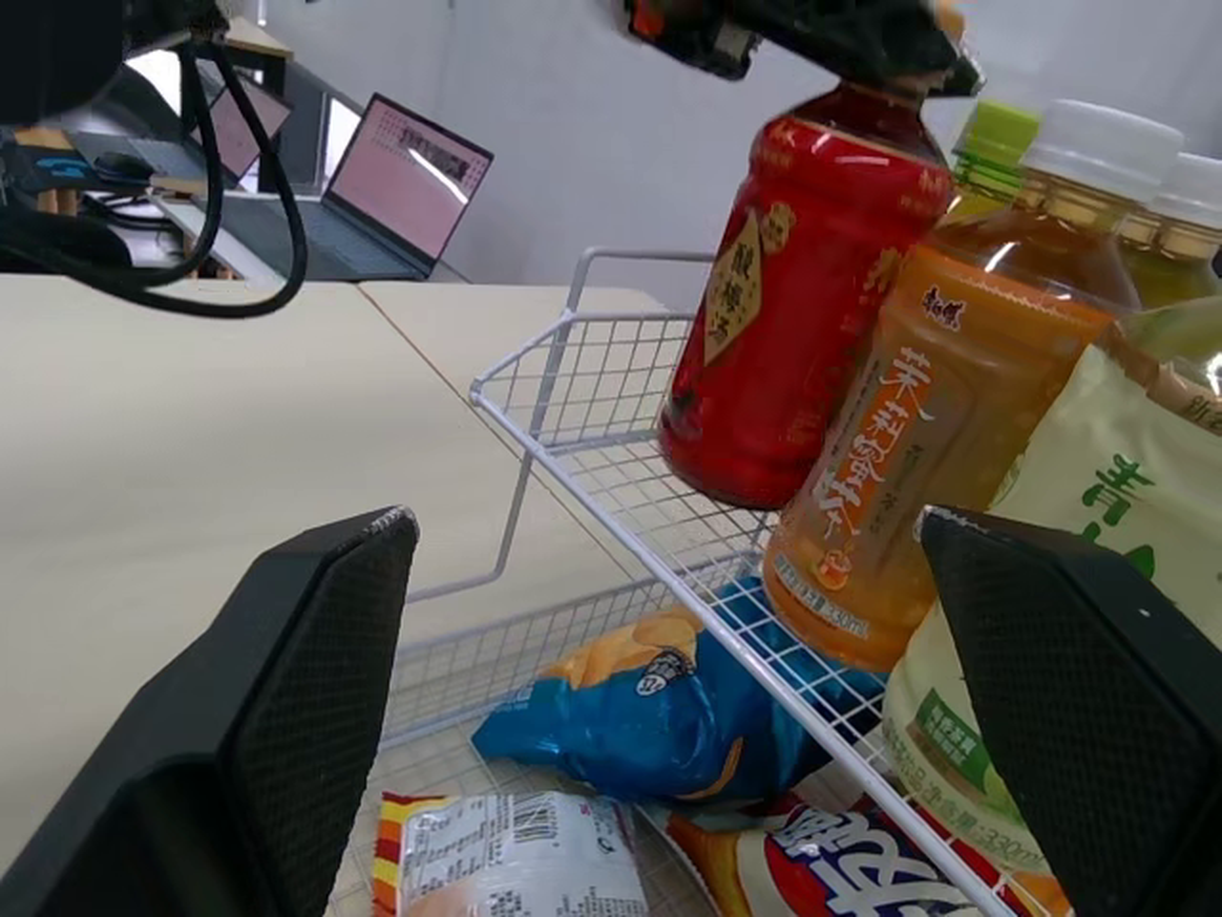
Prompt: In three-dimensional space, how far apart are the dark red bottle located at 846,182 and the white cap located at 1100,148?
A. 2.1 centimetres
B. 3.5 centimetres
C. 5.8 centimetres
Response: C

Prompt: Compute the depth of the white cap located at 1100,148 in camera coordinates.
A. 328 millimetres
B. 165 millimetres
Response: B

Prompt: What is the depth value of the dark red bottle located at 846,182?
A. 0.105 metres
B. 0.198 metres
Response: B

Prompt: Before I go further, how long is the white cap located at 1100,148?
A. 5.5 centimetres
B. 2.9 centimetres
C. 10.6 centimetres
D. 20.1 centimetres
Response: B

